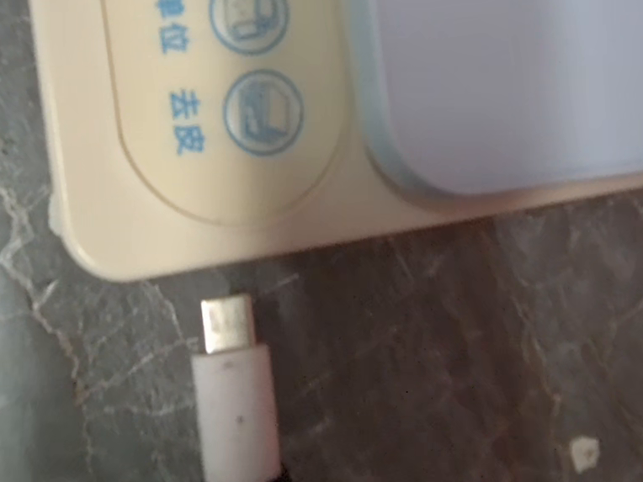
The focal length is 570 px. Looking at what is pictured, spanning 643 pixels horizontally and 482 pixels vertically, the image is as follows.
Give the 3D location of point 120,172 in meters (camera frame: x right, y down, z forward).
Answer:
(-0.029, -0.009, 0.078)

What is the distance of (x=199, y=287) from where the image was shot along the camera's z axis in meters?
0.104

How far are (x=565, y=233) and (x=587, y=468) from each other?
0.153 ft

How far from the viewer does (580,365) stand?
0.135 meters

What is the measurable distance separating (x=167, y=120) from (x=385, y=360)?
0.064m

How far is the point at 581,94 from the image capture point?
0.320 feet

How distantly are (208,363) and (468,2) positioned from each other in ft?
0.217

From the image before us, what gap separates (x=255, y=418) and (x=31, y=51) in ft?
0.227

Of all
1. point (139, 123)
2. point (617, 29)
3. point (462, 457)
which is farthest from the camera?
point (462, 457)

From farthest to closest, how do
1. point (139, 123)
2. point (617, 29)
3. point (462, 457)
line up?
point (462, 457)
point (617, 29)
point (139, 123)

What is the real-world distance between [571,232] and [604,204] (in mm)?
10

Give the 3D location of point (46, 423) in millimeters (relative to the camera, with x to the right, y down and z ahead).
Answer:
(-48, 30, 95)

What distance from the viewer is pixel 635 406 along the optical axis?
0.140 metres

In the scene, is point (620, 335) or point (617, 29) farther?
point (620, 335)

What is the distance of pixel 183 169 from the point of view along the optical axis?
8.1cm

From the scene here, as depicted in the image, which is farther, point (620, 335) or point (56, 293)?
point (620, 335)

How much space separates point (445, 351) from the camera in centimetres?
12.3

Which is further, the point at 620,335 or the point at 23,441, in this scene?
the point at 620,335

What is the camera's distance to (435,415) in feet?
0.402

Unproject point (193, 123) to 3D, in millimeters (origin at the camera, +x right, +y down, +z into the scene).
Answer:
(-19, -17, 82)

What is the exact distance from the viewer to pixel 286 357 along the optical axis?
11.1 centimetres

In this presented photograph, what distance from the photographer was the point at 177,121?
8.1 centimetres
